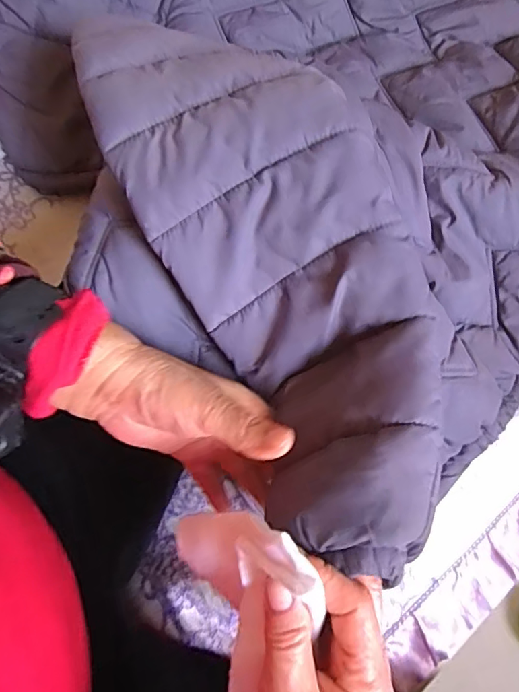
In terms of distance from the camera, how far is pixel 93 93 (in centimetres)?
35.1

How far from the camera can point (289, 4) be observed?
21.28 inches

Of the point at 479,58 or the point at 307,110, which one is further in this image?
the point at 479,58

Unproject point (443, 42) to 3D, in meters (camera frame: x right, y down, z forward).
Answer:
(0.235, -0.391, 0.524)

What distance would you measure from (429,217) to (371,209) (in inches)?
5.28

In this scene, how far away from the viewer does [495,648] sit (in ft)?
2.374

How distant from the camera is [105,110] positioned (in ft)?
1.128

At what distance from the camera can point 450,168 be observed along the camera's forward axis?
0.401 meters

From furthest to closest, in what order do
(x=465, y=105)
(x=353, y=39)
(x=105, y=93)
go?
(x=353, y=39) > (x=465, y=105) > (x=105, y=93)

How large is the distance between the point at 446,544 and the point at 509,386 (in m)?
0.151

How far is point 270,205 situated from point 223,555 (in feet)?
0.674

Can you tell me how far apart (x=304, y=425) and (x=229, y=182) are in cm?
16.6

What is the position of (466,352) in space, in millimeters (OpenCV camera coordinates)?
(184, 3, 400)

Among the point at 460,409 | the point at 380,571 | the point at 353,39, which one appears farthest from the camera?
the point at 353,39

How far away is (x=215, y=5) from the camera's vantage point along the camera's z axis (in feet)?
1.792

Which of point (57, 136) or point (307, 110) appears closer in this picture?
point (307, 110)

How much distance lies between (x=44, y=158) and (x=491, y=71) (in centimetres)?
53.4

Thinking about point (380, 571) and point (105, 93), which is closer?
point (380, 571)

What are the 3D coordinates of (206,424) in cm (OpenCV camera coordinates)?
(-2.5, 3.9, 28.1)

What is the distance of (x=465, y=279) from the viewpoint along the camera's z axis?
0.404 metres

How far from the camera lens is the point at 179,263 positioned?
32.7cm

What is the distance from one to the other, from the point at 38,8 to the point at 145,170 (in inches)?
15.85

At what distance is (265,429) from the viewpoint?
0.884ft
